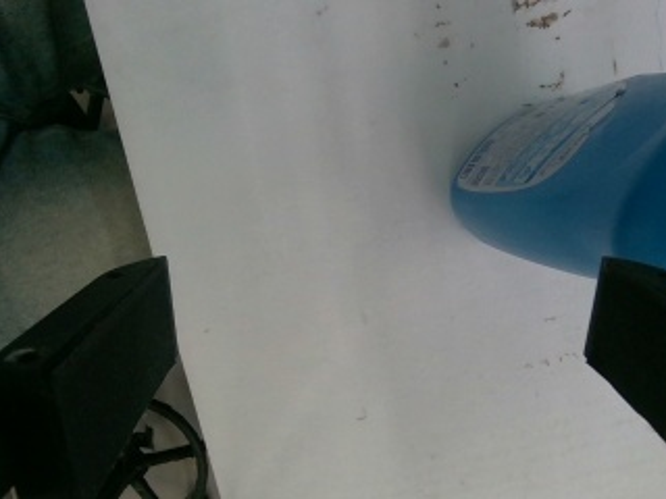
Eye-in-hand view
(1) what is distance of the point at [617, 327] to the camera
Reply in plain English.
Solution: The z-distance from the camera to the point at [617, 327] is 8.8 centimeters.
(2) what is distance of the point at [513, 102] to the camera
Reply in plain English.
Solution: The z-distance from the camera to the point at [513, 102] is 24.6 centimeters.
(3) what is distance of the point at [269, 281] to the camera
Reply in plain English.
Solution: The z-distance from the camera to the point at [269, 281] is 26.6 centimeters.
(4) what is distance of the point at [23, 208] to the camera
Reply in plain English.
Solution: The z-distance from the camera to the point at [23, 208] is 35.3 centimeters.
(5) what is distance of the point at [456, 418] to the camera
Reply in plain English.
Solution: The z-distance from the camera to the point at [456, 418] is 27.9 centimeters.
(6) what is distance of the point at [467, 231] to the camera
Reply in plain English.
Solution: The z-distance from the camera to the point at [467, 231] is 25.9 centimeters.
